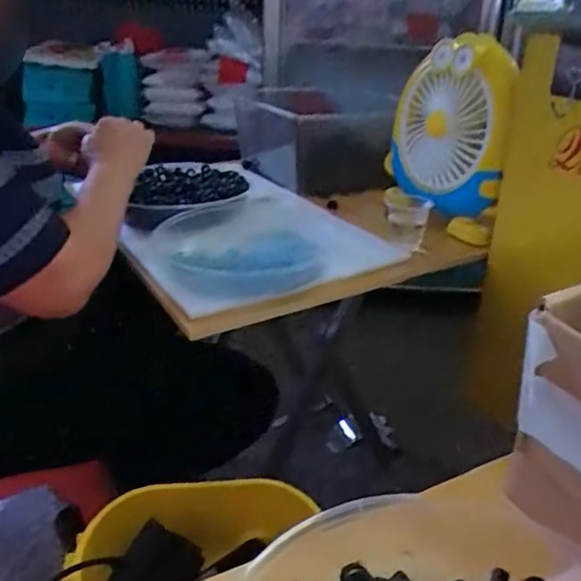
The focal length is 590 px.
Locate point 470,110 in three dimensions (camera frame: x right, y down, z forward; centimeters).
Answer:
(25.5, -25.4, 83.8)

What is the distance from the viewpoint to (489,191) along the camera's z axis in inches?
31.92

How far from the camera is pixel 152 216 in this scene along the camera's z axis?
822 mm

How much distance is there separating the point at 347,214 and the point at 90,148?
0.43 m

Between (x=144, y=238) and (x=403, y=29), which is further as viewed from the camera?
(x=403, y=29)

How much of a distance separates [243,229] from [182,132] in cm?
109.7

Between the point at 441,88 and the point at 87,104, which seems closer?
the point at 441,88

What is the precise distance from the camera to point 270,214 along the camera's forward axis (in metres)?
0.94

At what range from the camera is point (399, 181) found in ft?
3.13

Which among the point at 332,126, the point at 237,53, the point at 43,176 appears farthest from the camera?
the point at 237,53

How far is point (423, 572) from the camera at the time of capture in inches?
14.48

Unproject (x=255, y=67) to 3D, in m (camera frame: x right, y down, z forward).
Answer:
(-0.099, -0.628, 1.665)

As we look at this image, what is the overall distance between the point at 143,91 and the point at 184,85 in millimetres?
164

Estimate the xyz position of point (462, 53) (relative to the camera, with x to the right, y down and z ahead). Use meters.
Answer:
(0.239, -0.329, 0.821)

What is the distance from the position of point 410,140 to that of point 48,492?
2.821ft

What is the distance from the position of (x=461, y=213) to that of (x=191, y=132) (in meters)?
1.24

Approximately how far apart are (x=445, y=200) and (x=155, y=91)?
3.741ft

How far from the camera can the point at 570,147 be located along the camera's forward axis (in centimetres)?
65.7

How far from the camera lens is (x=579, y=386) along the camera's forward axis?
1.156ft

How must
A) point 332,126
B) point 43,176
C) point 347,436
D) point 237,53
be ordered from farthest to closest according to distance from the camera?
point 237,53, point 347,436, point 332,126, point 43,176

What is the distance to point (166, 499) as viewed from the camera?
2.031 feet

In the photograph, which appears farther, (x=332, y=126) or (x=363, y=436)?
(x=363, y=436)

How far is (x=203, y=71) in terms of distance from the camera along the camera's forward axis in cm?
181.1
